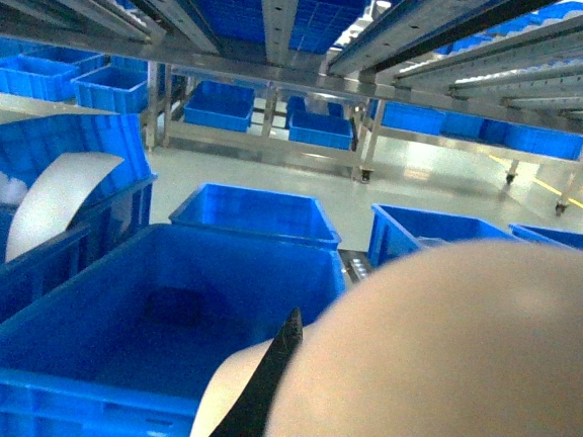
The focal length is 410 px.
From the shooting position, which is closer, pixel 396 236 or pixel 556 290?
pixel 556 290

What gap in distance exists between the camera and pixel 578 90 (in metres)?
0.649

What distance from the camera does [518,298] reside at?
60 mm

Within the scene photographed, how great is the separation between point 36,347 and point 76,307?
0.239 ft

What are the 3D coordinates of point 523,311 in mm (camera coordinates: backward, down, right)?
(-59, 14, 34)

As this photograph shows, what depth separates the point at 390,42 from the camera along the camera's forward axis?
1.705 ft

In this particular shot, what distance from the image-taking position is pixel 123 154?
874 millimetres

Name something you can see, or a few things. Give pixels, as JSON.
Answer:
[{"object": "glossy pale-green floor", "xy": [429, 180]}]

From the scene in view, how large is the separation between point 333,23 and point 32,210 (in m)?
0.529

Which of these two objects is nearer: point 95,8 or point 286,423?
point 286,423

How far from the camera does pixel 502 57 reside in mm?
566

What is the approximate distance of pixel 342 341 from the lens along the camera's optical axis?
66 mm

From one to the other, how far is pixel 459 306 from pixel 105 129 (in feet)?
2.886

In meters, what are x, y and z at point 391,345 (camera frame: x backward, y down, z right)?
(-0.060, 0.019, 0.015)

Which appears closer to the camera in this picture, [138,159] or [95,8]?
[95,8]

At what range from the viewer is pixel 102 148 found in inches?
32.38

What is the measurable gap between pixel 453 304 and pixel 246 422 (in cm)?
4.8

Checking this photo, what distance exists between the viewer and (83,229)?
63.1cm
